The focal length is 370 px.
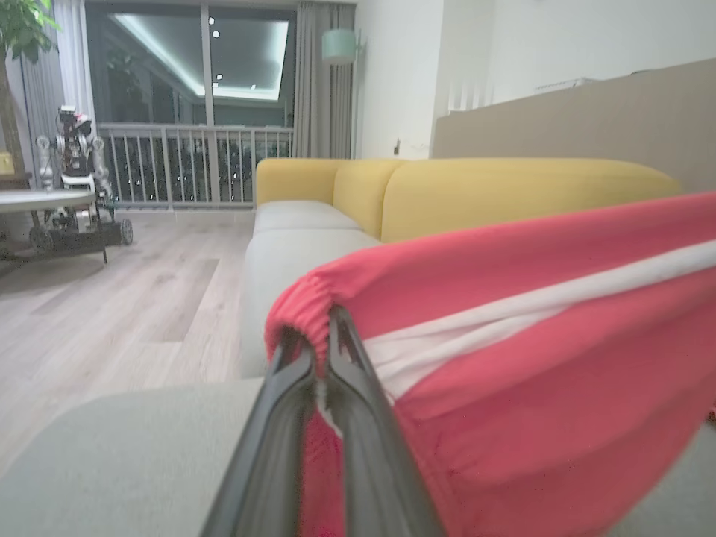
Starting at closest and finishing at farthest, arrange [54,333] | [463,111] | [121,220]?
1. [54,333]
2. [463,111]
3. [121,220]

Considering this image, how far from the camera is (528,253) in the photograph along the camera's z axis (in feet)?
0.447

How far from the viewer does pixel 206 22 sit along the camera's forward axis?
3070 mm

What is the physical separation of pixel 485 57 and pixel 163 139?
2.786 m

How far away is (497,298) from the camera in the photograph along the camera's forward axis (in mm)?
134

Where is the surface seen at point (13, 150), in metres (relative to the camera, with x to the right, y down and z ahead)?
(-2.429, -0.837, 2.227)

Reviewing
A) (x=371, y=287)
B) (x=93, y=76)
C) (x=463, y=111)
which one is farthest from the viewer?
(x=93, y=76)

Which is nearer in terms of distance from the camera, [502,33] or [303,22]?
[502,33]

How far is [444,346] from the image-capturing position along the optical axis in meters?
0.125

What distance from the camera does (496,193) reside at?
0.928m

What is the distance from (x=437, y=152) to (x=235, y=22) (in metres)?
2.625

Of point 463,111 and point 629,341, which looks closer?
point 629,341

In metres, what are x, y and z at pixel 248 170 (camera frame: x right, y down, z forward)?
(-1.062, -0.955, 3.421)

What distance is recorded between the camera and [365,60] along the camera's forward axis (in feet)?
9.593

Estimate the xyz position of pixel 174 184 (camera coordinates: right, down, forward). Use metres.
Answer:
(-1.764, -0.808, 3.300)

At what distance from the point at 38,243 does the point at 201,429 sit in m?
2.486

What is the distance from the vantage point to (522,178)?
864 millimetres

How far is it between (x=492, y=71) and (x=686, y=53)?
91.8 centimetres

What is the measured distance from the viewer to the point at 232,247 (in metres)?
2.509

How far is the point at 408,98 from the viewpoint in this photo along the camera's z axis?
213.2 centimetres

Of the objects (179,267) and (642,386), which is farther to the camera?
(179,267)

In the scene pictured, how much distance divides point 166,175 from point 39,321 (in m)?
2.291

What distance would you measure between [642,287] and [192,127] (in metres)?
3.720
